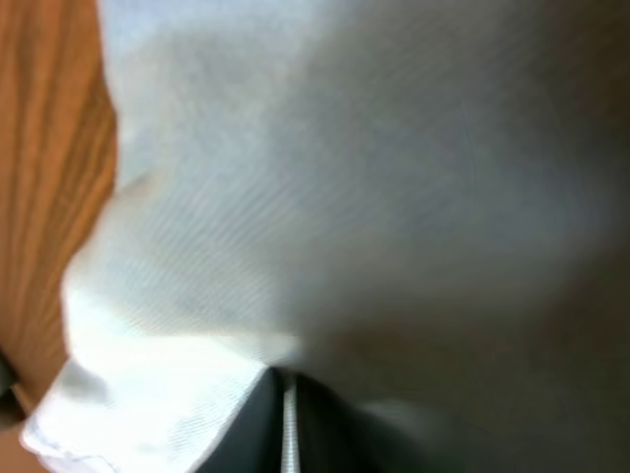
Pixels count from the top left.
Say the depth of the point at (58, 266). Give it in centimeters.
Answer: 16.9 centimetres.
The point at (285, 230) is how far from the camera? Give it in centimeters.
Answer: 8.0 centimetres.
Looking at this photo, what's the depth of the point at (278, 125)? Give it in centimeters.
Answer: 7.2 centimetres.
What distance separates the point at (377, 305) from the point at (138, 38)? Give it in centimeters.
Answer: 6.8 centimetres.
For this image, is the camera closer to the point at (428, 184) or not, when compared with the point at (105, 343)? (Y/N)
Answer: Y.
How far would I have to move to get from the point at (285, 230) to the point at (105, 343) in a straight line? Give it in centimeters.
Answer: 9.2 centimetres.
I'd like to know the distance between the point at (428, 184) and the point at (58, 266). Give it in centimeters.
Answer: 16.3 centimetres.
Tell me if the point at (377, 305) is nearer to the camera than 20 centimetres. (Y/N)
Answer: Y.
